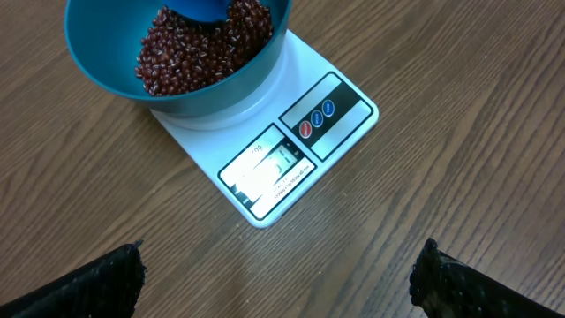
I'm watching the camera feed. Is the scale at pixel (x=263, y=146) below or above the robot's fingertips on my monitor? The scale at pixel (x=263, y=146) appears above the robot's fingertips in the frame.
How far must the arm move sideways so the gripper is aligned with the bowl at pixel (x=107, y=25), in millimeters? About 145 mm left.
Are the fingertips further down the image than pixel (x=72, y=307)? No.
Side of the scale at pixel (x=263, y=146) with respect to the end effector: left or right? Left, as far as I can tell.
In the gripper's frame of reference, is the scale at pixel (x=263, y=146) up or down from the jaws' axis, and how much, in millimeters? You'd move 27 mm down.
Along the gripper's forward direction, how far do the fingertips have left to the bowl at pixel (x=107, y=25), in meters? Approx. 0.187 m.
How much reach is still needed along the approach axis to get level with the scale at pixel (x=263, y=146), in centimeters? 15.9 cm from the fingertips.
